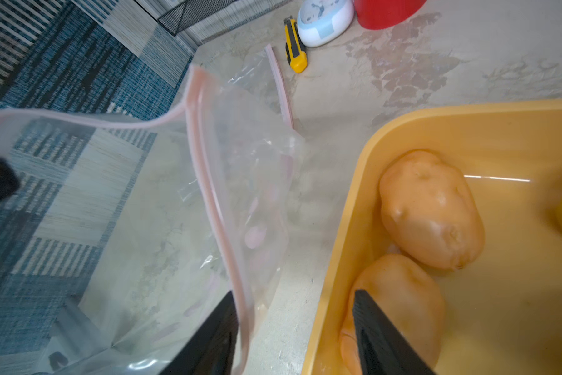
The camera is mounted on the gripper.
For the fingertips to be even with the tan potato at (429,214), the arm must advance 0.07 m.
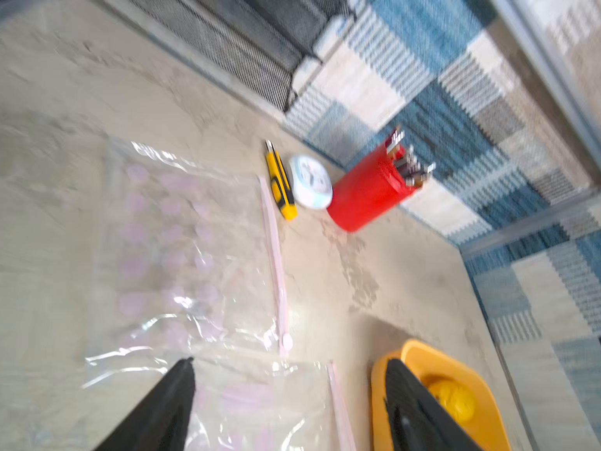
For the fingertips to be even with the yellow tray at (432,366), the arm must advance 0.21 m.
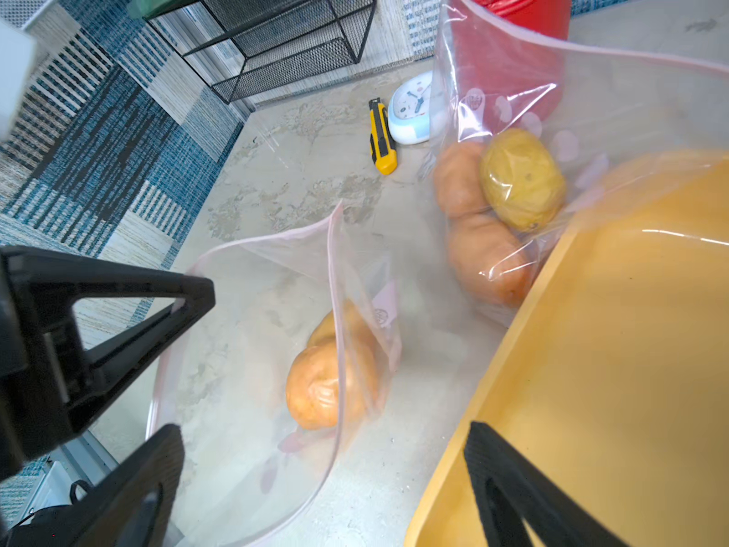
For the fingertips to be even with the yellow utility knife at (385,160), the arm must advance 0.40 m.
